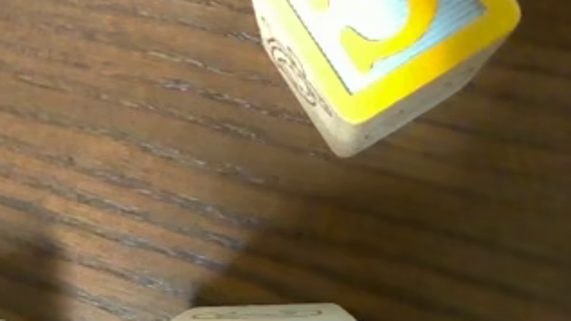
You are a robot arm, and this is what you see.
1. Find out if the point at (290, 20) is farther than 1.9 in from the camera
Yes.
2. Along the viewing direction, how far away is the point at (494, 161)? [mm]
111 mm.
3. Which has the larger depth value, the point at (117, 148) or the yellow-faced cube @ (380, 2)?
The point at (117, 148).
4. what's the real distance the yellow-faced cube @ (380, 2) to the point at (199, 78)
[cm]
4.4 cm.
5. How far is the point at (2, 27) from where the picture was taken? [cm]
11.9 cm.
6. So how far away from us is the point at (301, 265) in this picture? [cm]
10.9 cm.
